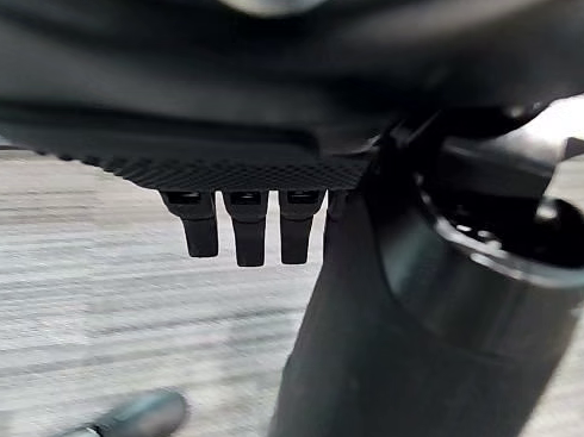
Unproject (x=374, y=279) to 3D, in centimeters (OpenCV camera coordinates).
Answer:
(1.6, 1.2, 6.9)

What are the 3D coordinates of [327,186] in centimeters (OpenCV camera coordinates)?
(0.9, -0.8, 9.5)

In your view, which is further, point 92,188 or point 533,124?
point 92,188

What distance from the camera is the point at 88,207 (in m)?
0.574

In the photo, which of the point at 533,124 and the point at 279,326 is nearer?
the point at 533,124

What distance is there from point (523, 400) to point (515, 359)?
0.013m

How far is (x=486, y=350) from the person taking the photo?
64 millimetres

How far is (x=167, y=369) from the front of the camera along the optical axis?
535 millimetres

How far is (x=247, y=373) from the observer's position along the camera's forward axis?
21.97 inches

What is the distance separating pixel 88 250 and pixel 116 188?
0.353 ft

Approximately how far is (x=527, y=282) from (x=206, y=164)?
6.5 cm

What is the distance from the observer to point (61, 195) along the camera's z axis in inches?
22.51

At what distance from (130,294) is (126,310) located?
24 mm

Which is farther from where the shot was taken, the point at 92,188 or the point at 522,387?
the point at 92,188

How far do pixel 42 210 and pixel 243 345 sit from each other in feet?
1.260

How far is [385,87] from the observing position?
0.182ft

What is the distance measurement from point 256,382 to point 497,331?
55.6 cm

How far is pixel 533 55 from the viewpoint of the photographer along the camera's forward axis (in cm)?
5.3

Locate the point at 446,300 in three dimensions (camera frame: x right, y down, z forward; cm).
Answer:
(2.6, 1.4, 6.2)

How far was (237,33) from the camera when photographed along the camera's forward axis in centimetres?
5.0

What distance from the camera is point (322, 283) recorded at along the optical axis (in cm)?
8.7
